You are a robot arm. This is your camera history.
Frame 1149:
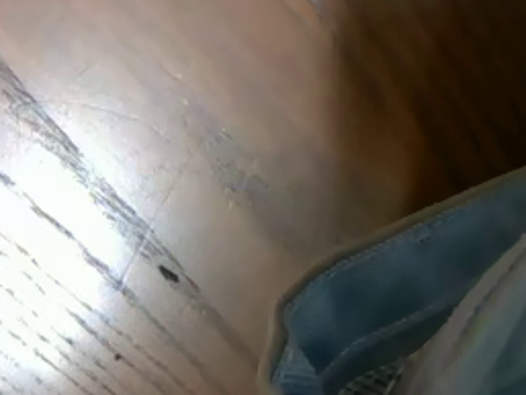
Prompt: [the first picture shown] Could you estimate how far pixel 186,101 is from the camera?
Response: Around 18.0 centimeters.

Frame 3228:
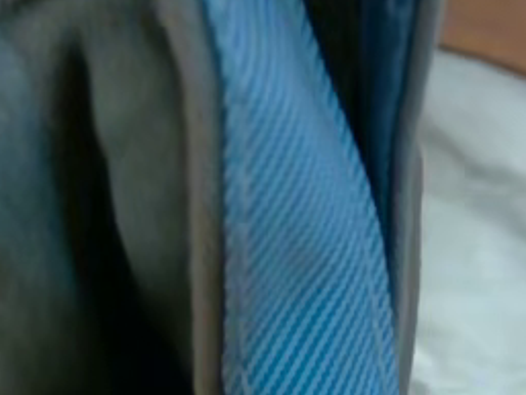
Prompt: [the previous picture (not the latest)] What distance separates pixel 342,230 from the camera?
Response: Somewhere near 19.0 centimeters.

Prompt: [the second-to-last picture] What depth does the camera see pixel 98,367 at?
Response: I'd say 20.3 centimeters.

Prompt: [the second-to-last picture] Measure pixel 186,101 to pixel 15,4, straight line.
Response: Around 4.6 centimeters, point to point.

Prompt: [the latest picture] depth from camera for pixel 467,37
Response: Depth: 32.8 centimeters.

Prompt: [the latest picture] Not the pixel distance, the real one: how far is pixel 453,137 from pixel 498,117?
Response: approx 2.6 centimeters

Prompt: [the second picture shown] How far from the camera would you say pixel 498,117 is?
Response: 33.1 centimeters or so.

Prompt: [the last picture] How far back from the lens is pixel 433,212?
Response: The camera is 32.9 centimeters from pixel 433,212.

